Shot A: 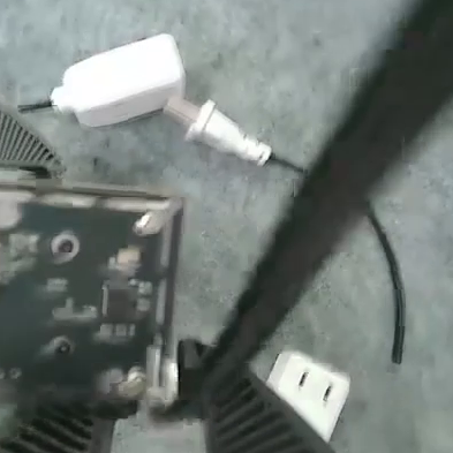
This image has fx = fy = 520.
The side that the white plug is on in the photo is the left.
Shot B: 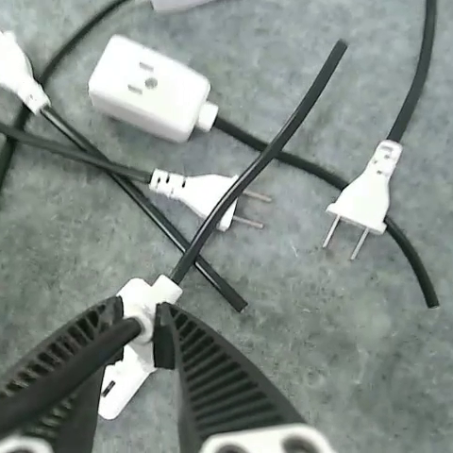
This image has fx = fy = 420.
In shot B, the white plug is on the left.
